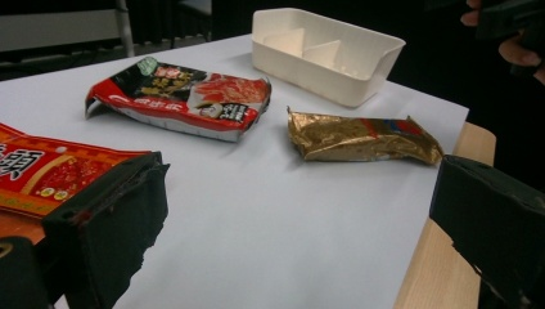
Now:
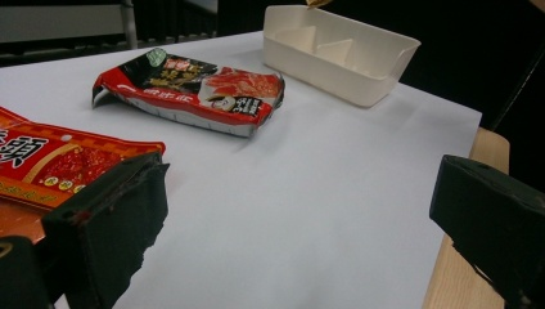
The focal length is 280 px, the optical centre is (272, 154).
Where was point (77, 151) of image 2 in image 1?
[71, 162]
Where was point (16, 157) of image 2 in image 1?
[13, 170]
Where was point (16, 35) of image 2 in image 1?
[13, 43]
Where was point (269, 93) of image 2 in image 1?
[255, 98]
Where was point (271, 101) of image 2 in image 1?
[257, 106]
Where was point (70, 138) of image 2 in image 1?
[64, 150]
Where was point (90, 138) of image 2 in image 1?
[83, 149]
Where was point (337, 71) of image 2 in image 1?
[324, 73]
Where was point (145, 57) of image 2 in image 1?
[136, 66]
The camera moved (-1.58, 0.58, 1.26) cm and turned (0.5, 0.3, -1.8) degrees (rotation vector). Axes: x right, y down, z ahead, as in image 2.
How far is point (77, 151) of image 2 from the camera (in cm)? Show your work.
In image 1: (71, 162)
Lens distortion: small
Without the rotation = (71, 162) rotated by (-0.5, -0.3, 1.8) degrees = (69, 158)
Parallax in x = 69 − 77 = -8 px, too small to triangulate
Estimated depth ≈ 22.7 cm
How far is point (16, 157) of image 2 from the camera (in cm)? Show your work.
In image 1: (13, 170)
Lens distortion: small
Without the rotation = (13, 170) rotated by (-0.5, -0.3, 1.8) degrees = (10, 164)
Parallax in y = 164 − 157 = 7 px, too small to triangulate
Estimated depth ≈ 21.6 cm
